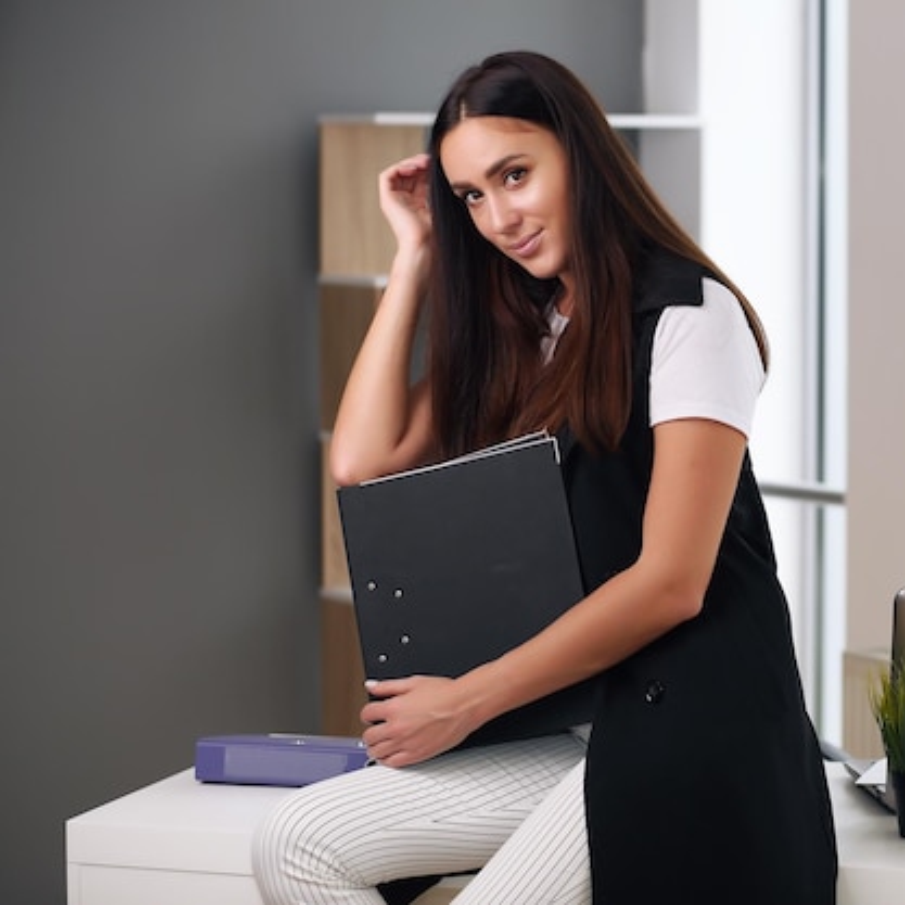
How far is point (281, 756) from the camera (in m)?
3.595
